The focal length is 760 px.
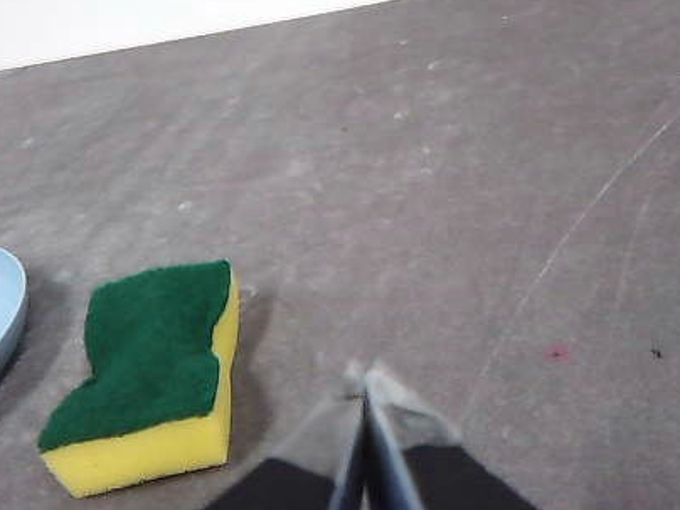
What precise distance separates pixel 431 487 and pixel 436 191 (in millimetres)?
345

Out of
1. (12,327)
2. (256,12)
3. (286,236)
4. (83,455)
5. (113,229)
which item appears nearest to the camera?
(83,455)

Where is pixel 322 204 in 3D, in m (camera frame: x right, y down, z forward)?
(-0.010, -0.030, 0.444)

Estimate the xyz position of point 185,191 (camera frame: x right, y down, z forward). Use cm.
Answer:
(-10.1, -4.2, 50.1)

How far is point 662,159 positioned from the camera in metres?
0.40

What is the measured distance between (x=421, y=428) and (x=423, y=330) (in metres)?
0.23

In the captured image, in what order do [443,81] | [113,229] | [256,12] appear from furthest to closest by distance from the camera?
1. [256,12]
2. [443,81]
3. [113,229]

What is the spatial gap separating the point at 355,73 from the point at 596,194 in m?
0.28

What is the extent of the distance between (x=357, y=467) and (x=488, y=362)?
0.20m

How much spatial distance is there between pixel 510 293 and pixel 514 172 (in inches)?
4.24

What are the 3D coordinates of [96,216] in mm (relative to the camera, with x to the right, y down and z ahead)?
(-159, -25, 503)

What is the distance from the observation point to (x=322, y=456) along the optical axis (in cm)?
9.7

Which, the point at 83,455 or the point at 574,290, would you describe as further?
the point at 574,290

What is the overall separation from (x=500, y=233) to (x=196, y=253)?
172 mm

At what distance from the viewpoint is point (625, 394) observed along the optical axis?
275 mm

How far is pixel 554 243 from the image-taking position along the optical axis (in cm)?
35.9

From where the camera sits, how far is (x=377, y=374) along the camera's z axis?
1.034ft

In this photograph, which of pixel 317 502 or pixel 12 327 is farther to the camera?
pixel 12 327

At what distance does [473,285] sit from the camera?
34.7 centimetres

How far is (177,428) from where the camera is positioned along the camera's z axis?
27.8 centimetres

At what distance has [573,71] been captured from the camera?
1.675 ft

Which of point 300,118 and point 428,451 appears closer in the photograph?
point 428,451

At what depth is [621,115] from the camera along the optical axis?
0.44 meters
